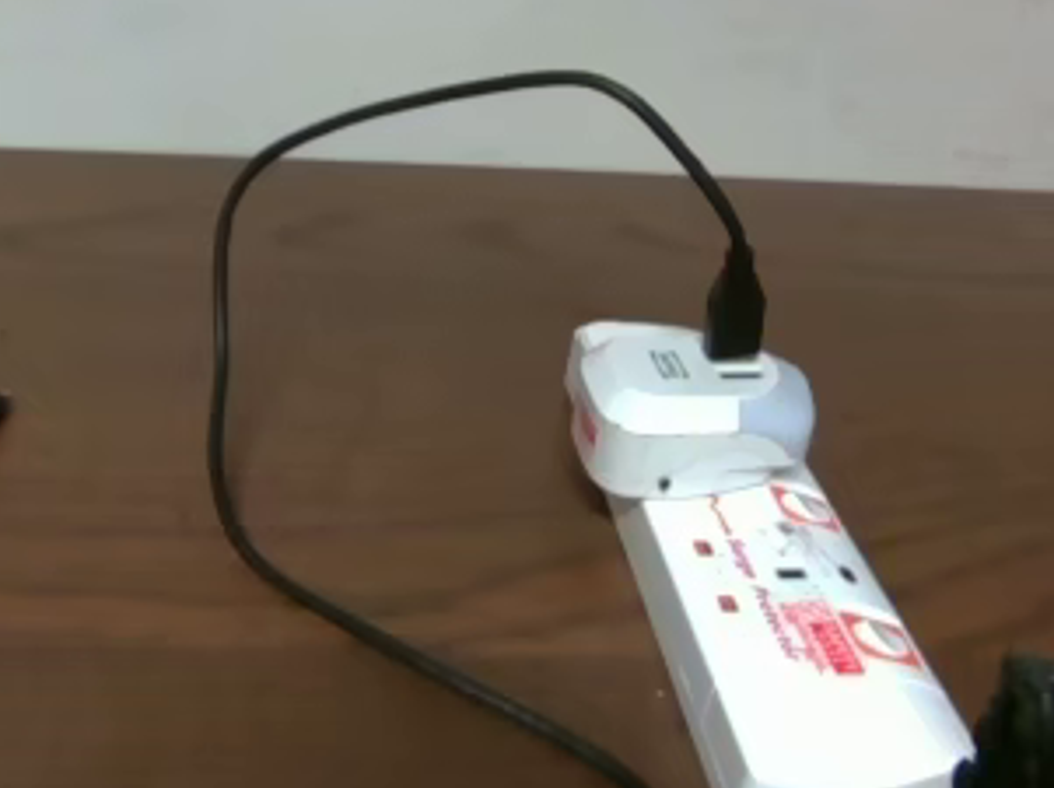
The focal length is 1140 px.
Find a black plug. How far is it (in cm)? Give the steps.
Position in the image: (737, 295)
Opposite edges: (731, 360), (742, 242)
Span in the image = sqrt((742 - 731)**2 + (360 - 242)**2) = 119 px
Actual span ~ 3.7 cm
Distance from the camera = focal length * actual span / span in the image = 1140 * 3.7 / 119 = 35.4 cm
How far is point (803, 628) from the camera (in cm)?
30.1
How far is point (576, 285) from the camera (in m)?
0.51
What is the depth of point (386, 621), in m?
0.33
